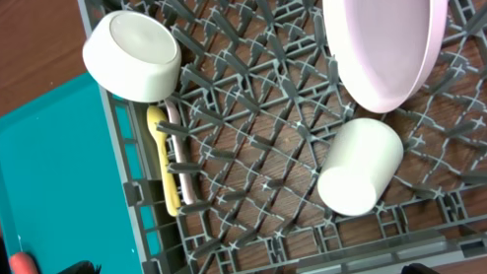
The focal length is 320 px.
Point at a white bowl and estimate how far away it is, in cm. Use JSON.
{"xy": [131, 53], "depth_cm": 35.8}
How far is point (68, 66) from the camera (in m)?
0.536
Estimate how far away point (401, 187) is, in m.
0.380
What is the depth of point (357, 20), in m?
0.336
